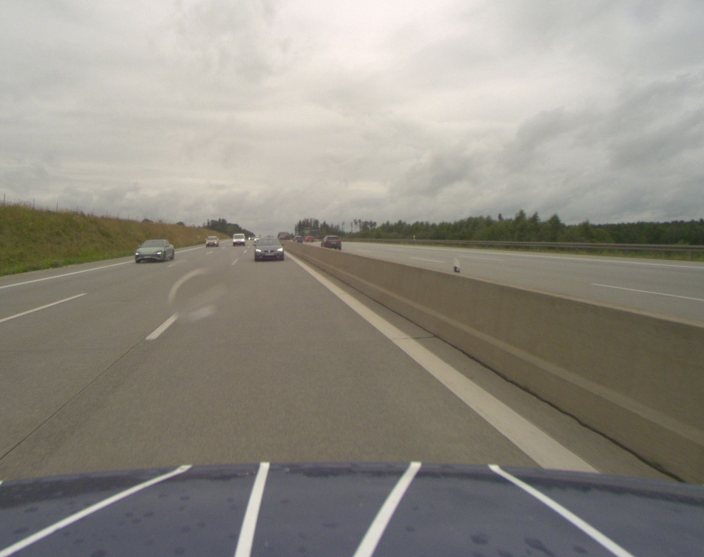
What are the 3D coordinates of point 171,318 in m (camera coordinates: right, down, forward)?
(-3.76, 0.83, 8.75)

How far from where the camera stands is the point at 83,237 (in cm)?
3989

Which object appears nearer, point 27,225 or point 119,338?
point 119,338

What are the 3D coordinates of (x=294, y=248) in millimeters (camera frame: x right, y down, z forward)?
(-5311, -2625, 38206)

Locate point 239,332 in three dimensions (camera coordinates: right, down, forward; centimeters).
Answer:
(-200, 93, 756)

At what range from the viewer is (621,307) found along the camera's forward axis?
12.0 metres

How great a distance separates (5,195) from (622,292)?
40008 mm

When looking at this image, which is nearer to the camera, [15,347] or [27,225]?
[15,347]

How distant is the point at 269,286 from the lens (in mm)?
13995

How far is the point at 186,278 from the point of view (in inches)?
669

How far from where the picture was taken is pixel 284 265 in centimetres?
2263

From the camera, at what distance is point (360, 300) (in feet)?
35.7

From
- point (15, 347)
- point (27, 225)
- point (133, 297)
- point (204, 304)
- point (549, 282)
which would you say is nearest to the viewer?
point (15, 347)

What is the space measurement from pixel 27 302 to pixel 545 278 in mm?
17557

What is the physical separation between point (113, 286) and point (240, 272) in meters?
5.78

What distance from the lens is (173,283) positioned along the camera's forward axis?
1506 centimetres

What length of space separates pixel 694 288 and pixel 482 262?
40.5 ft

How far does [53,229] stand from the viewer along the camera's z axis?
35292 millimetres

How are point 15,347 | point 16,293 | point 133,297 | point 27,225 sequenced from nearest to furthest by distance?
point 15,347
point 133,297
point 16,293
point 27,225

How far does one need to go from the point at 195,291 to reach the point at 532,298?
9490mm

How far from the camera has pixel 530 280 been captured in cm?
1792

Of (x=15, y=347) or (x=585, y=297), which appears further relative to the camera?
(x=585, y=297)

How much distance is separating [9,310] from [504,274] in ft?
58.4
